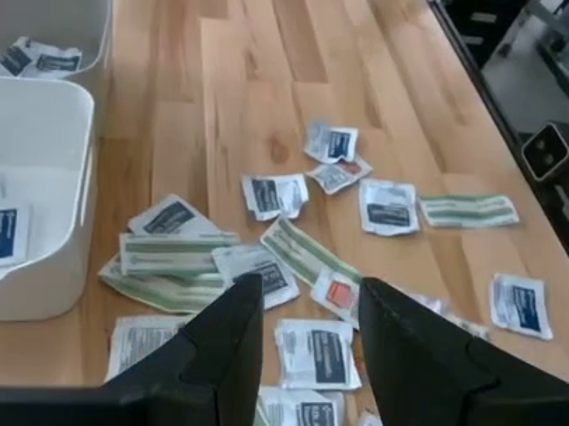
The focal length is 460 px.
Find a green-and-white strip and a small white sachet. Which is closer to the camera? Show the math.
Green-and-white strip: at (307, 257), depth: about 34.4 cm
Small white sachet: at (388, 209), depth: about 38.8 cm
Compare the depths: 34.4 < 38.8
Answer: green-and-white strip
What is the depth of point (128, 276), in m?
0.307
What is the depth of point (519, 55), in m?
2.356
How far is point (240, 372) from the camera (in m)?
0.071
